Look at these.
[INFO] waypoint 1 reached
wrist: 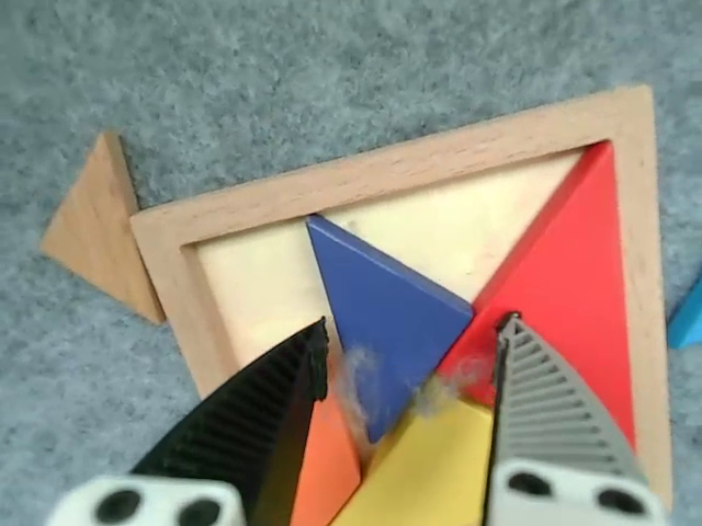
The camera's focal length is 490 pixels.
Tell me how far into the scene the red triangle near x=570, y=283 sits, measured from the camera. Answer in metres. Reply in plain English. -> The range from the camera to the red triangle near x=570, y=283 is 0.119 m.
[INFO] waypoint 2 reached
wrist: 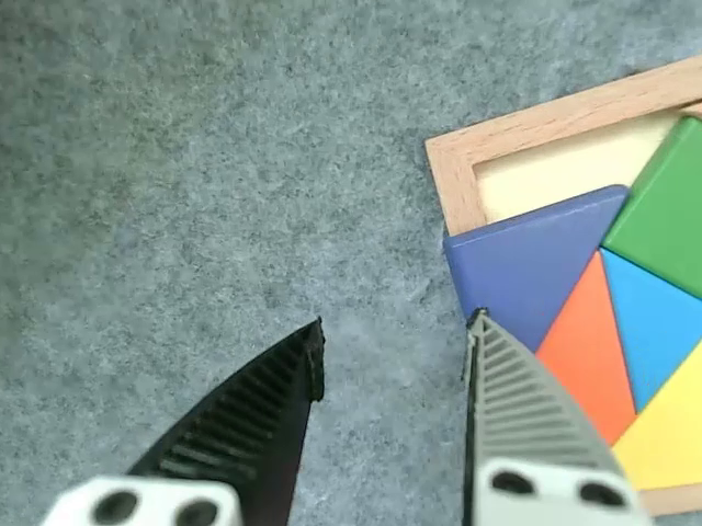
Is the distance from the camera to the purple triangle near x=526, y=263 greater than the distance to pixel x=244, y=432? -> yes
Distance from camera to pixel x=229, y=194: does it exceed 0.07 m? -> yes
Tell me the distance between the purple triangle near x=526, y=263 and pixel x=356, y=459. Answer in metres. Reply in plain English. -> The segment joining the purple triangle near x=526, y=263 and pixel x=356, y=459 has a length of 0.087 m.
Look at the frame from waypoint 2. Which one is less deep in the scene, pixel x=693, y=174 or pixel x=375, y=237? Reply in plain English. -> Measured from the camera, the closer of pixel x=693, y=174 and pixel x=375, y=237 is pixel x=693, y=174.
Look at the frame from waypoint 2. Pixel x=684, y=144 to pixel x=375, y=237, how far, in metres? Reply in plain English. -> The direct distance between pixel x=684, y=144 and pixel x=375, y=237 works out to 0.079 m.
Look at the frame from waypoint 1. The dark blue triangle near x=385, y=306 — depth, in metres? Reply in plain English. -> The dark blue triangle near x=385, y=306 is at a depth of 0.122 m.
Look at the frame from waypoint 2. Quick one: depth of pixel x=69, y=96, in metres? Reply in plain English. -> The z-distance from the camera to pixel x=69, y=96 is 0.153 m.
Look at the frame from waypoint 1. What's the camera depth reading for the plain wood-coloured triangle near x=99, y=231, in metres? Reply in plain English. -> In camera coordinates, the plain wood-coloured triangle near x=99, y=231 has a depth of 0.119 m.
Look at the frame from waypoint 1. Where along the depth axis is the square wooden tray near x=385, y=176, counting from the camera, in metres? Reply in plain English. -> The square wooden tray near x=385, y=176 appears at a camera distance of 0.113 m.
